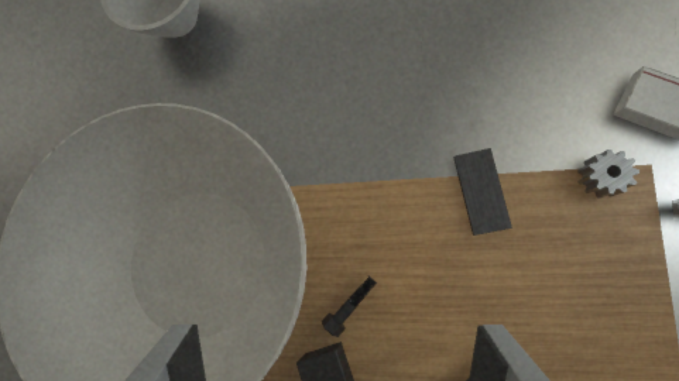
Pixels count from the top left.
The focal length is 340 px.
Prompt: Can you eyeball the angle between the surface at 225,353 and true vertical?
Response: 50 deg

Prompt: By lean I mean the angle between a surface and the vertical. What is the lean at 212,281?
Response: 90 deg

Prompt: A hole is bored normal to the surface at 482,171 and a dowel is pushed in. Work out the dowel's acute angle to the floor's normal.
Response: 0 deg

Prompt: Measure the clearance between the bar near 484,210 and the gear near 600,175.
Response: 57 mm

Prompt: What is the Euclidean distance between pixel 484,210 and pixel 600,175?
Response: 82 mm

